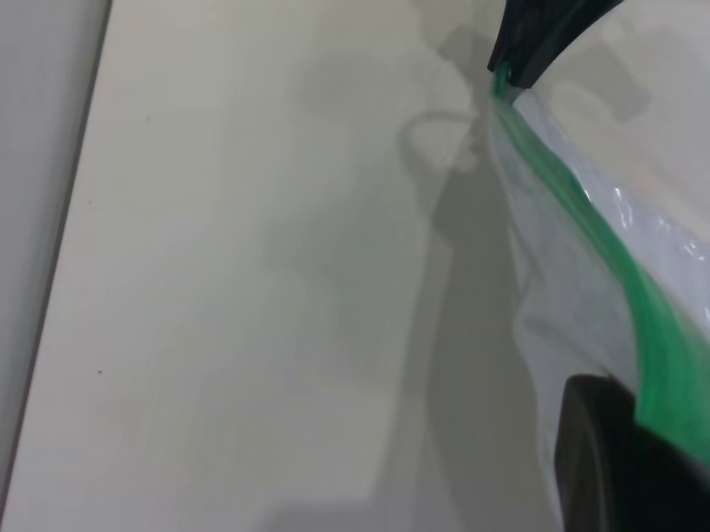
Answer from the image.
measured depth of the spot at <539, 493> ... 13 in
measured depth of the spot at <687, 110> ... 16 in
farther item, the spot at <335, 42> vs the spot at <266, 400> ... The spot at <335, 42>
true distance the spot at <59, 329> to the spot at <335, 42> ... 9 in
